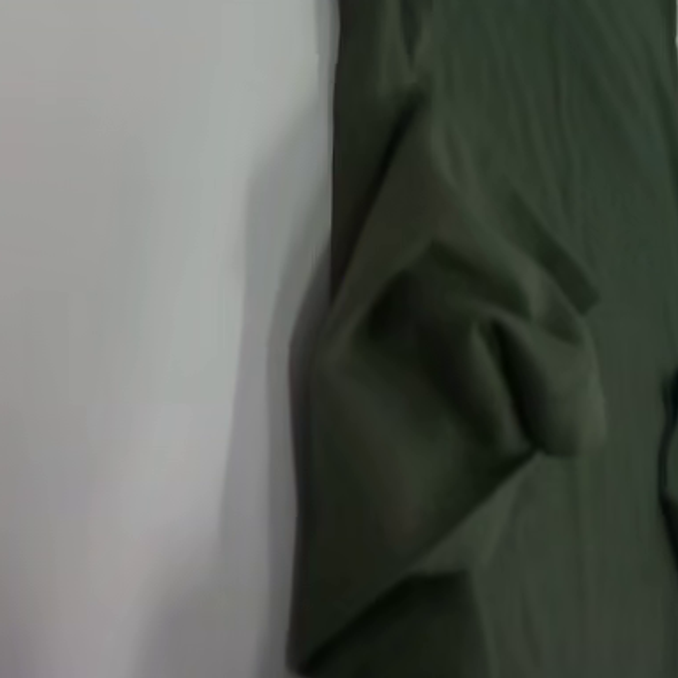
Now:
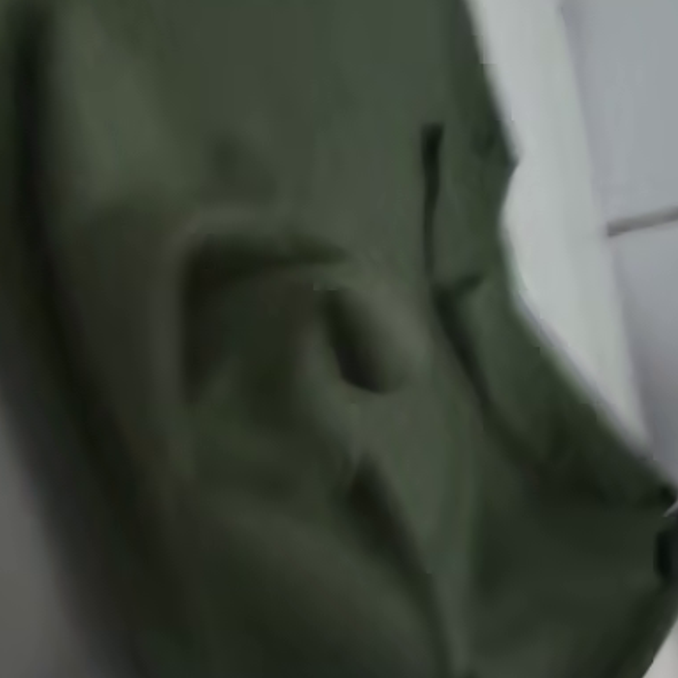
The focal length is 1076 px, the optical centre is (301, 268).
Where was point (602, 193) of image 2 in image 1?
out of view
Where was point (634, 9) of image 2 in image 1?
out of view
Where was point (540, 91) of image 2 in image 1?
out of view
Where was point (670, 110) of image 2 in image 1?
out of view
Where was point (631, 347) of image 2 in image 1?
out of view
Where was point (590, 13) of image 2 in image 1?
out of view
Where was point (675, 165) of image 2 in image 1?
out of view
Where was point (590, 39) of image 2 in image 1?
out of view
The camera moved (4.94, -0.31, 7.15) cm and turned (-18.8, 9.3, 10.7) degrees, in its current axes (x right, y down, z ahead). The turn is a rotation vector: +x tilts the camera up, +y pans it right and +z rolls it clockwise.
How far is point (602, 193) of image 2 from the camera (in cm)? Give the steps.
Same point in image 1: out of view, so can't triangulate
Depth ≈ 98.5 cm
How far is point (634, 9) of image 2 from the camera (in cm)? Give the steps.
Same point in image 1: out of view, so can't triangulate
Depth ≈ 99.5 cm
